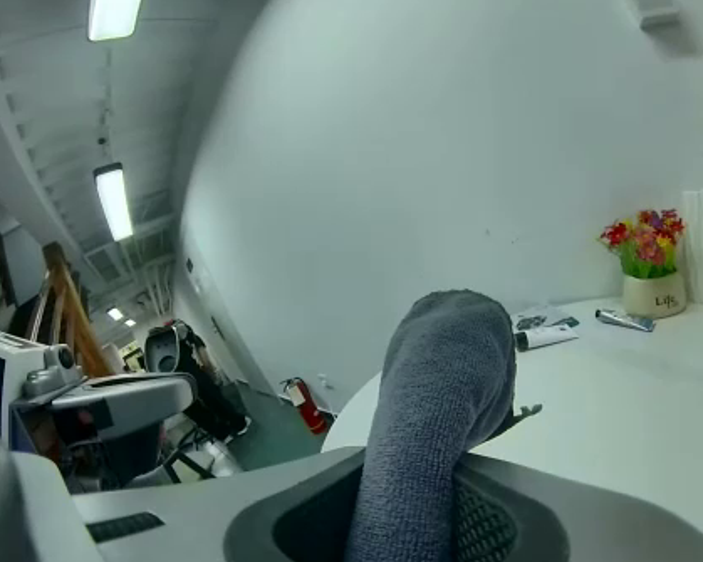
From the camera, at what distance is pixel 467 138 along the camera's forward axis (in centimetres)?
53.6

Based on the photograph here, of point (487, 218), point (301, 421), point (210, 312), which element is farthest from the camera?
point (210, 312)

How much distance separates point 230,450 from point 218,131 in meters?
2.577

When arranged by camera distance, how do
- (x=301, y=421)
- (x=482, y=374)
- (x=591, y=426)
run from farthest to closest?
(x=301, y=421), (x=591, y=426), (x=482, y=374)

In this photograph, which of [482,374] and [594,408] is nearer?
[482,374]

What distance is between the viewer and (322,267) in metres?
1.111

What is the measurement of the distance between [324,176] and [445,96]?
494 millimetres

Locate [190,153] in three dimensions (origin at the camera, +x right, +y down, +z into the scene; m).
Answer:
(-1.263, -1.011, 1.831)

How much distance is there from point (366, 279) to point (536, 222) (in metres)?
0.597

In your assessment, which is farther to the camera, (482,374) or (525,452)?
(525,452)

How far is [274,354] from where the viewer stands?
2.030m

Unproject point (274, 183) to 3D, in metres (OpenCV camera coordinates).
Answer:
(-0.352, -0.442, 1.154)

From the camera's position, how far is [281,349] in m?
1.875

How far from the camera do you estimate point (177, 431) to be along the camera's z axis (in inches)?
113.47

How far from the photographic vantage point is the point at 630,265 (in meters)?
0.299

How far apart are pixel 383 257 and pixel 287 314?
35.19 inches

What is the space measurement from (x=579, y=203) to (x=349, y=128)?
66.7cm

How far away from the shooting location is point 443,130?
570 millimetres

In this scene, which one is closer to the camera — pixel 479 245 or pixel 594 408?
pixel 594 408

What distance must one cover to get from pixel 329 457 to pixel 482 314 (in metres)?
0.089

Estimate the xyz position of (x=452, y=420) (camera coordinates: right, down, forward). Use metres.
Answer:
(0.033, 0.046, 0.071)

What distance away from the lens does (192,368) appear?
7.326ft

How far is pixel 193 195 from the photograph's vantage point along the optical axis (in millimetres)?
2051
